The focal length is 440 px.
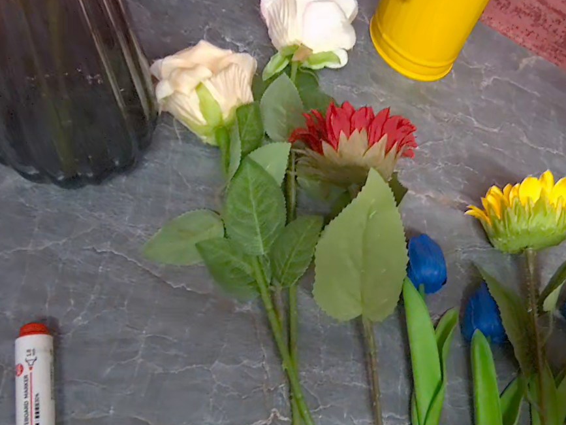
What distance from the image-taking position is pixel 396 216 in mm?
276

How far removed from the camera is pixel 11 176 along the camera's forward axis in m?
0.32

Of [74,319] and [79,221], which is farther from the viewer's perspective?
[79,221]

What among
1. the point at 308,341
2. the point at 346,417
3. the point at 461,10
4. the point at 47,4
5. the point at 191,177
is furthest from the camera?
the point at 461,10

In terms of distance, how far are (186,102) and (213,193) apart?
58 mm

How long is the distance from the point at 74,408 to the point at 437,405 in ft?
0.70

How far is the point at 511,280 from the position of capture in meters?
0.34

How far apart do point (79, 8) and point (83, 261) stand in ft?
0.43

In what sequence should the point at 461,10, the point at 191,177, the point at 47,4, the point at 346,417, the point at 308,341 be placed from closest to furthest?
the point at 47,4
the point at 346,417
the point at 308,341
the point at 191,177
the point at 461,10

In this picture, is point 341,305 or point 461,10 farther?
point 461,10

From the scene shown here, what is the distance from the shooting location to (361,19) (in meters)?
0.46

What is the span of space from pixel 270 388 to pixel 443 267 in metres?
0.14

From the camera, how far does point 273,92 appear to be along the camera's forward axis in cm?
36.0

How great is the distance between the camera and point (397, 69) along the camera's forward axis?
432 millimetres

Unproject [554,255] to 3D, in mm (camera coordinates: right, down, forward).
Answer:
(246, 36, 360)

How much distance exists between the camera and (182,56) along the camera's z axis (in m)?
0.32

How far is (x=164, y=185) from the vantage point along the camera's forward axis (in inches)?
13.02

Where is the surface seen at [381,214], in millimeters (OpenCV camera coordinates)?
(63, 2, 272)

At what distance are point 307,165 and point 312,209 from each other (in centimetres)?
4.0

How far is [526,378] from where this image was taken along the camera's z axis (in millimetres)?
284

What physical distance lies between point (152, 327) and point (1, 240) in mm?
97

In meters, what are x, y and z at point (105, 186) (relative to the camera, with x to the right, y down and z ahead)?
(-0.112, -0.013, 0.323)

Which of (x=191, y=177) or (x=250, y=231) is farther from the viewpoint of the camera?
(x=191, y=177)
